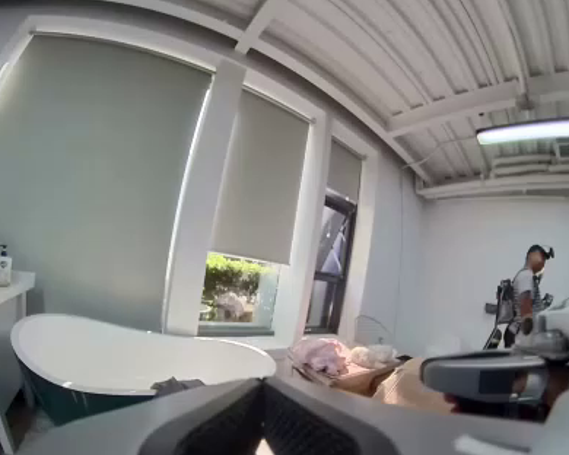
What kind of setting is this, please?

An indoor room with a bathtub

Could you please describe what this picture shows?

A tilted wide-angle view shows a bright room with a white and dark green bathtub beside tall windows with grey blinds, some pinkish fabric near the windows, a person wearing gear on the right, and dark gripper parts at the bottom edge.

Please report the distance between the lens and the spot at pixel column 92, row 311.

0.962 m

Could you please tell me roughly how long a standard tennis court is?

A standard tennis court is about 23.8 metres (78 feet) long.

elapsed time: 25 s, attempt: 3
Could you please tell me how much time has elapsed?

25 seconds

